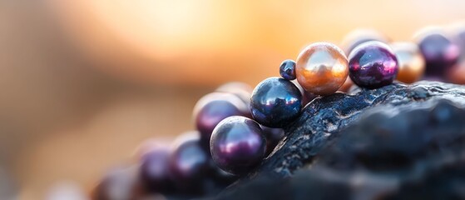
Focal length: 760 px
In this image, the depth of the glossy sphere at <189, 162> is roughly 14 centimetres.
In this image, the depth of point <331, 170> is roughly 11 centimetres.
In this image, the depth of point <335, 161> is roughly 11 centimetres.
